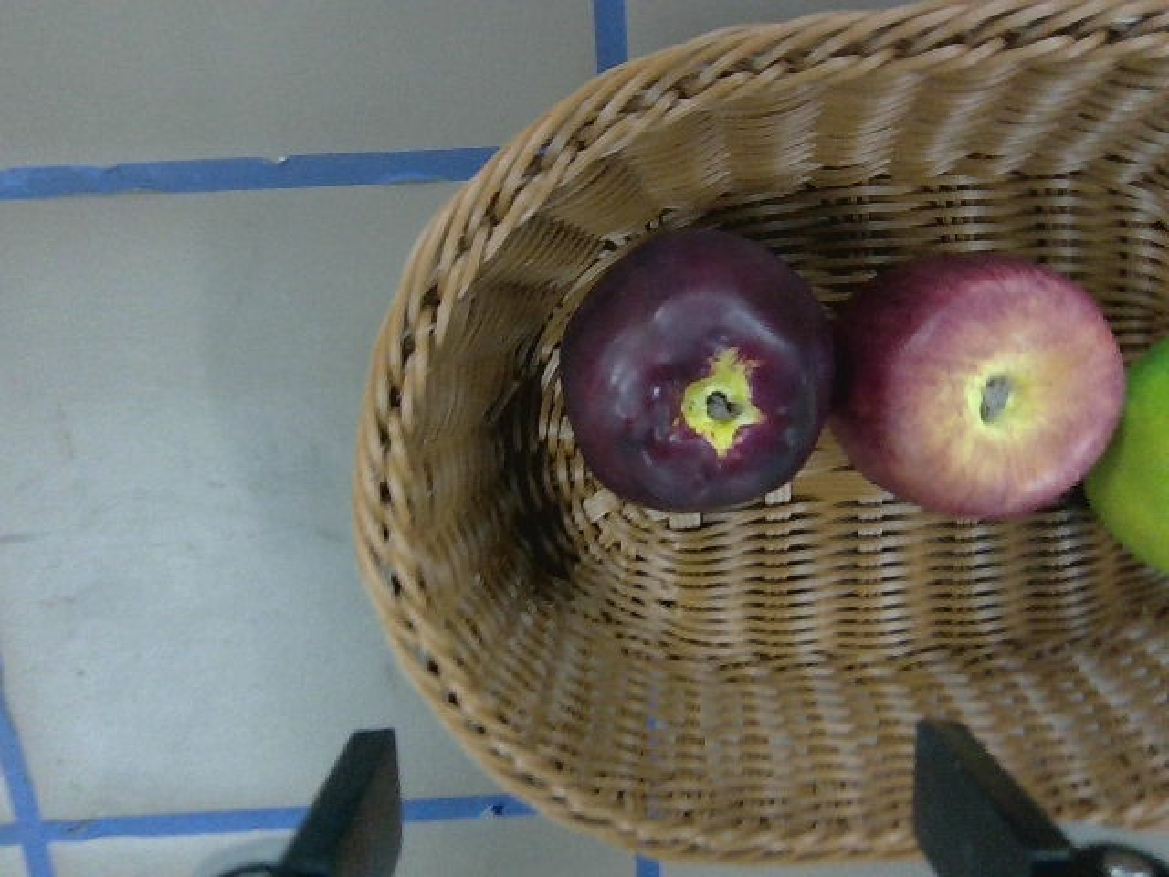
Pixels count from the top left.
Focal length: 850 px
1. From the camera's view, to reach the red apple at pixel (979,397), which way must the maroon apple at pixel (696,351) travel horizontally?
right
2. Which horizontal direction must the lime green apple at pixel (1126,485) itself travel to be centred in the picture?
left
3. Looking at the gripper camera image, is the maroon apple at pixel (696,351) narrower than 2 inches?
no
